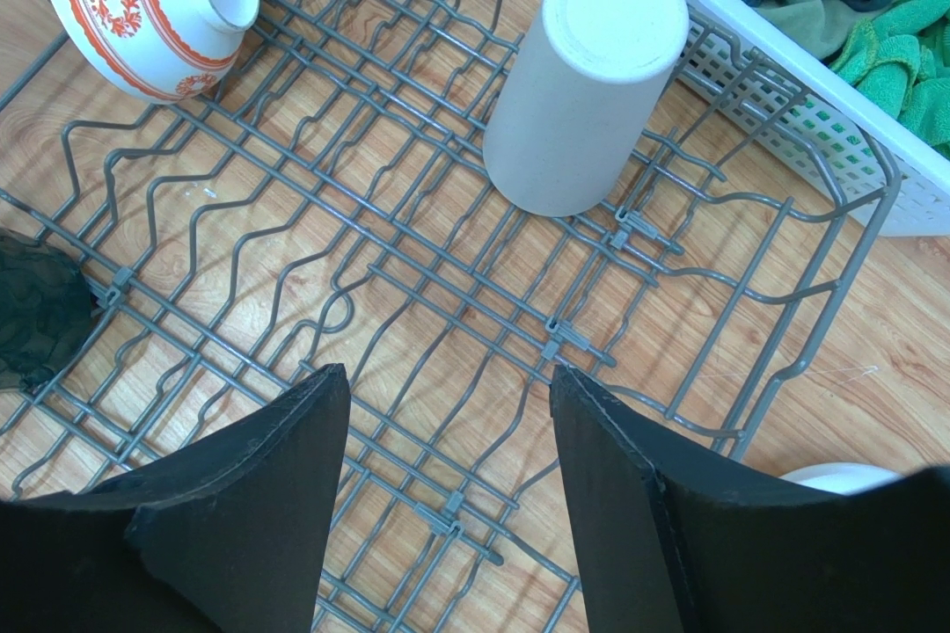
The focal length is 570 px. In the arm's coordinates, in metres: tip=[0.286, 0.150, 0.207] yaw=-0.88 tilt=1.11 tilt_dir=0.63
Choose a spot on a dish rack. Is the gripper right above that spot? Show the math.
Dish rack: at (454, 293)
Going straight down, the gripper lands at: (419, 416)
Error right in the picture ≈ 0.021 m
Error up in the picture ≈ 0.074 m
Picture right, in the arm's axes = (cos(yaw), sin(yaw)) = (cos(-0.88), sin(-0.88)) = (0.637, -0.771)
Picture up, in the arm's axes = (-sin(yaw), cos(yaw)) = (0.771, 0.637)
Move = error right × picture right + error up × picture up = 0.021 × (0.637, -0.771) + 0.074 × (0.771, 0.637) = (0.070, 0.031) m
New position = tip + move = (0.286, 0.150) + (0.070, 0.031) = (0.356, 0.181) m
Length of the move = √(0.070² + 0.031²) = 0.077 m
Lined up (within 0.02 m)? 0.077 ≥ 0.02, so no
